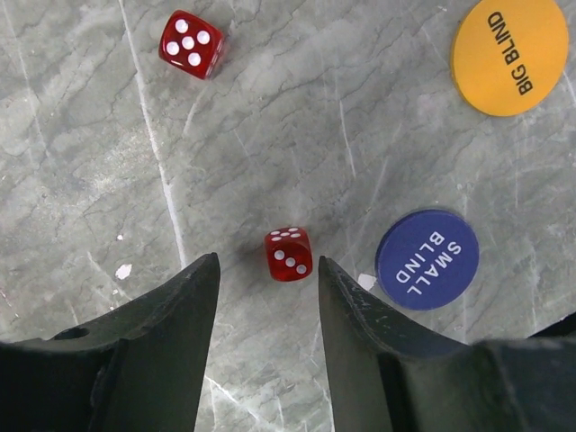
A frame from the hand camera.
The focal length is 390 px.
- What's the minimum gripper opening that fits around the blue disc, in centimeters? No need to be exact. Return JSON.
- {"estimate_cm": 5}
